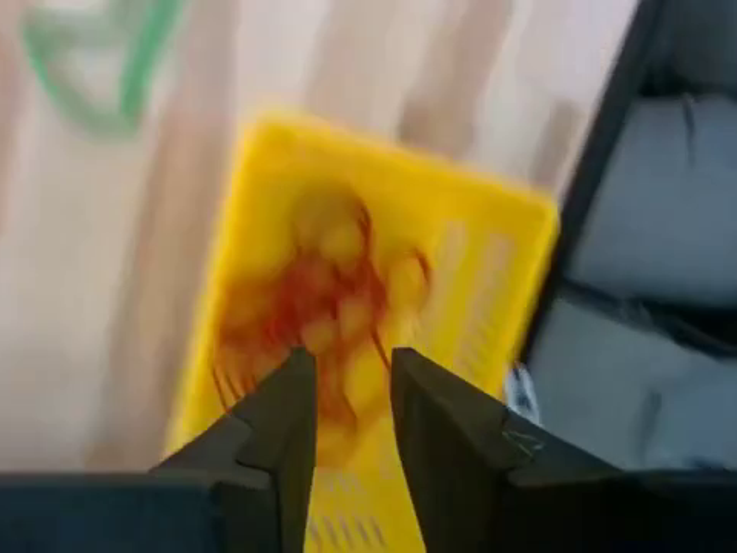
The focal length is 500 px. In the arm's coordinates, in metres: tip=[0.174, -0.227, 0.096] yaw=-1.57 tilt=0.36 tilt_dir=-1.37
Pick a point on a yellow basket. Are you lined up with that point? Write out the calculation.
Yellow basket: pixel (386, 246)
Spot straight below the gripper: (251, 265)
Error right in the image ≈ 0.059 m
Error up in the image ≈ 0.004 m
Image right, in the arm's axes = (cos(yaw), sin(yaw)) = (cos(-1.57), sin(-1.57)) = (0.001, -1.000)
Image up, in the arm's axes = (-sin(yaw), cos(yaw)) = (1.000, 0.001)
Move = error right · image right + error up · image up = 0.059 · (0.001, -1.000) + 0.004 · (1.000, 0.001) = (0.004, -0.059) m
Target = tip + move = (0.174, -0.227) + (0.004, -0.059) = (0.178, -0.286) m
Length of the move = √(0.004² + (-0.059)²) = 0.059 m
Lined up (within 0.02 m)? 0.059 ≥ 0.02, so no
